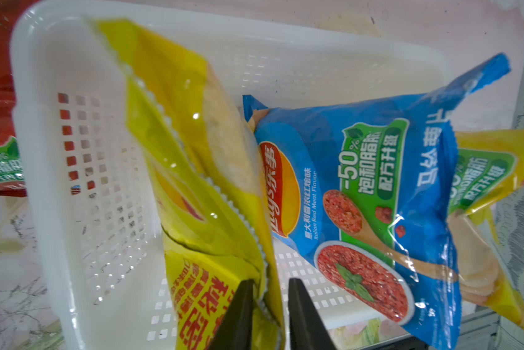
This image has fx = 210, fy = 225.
Where's the white basket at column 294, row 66 relative to you, gripper frame, all three ways? Answer: 0.020 meters right; 0.084 meters up; 0.135 meters forward
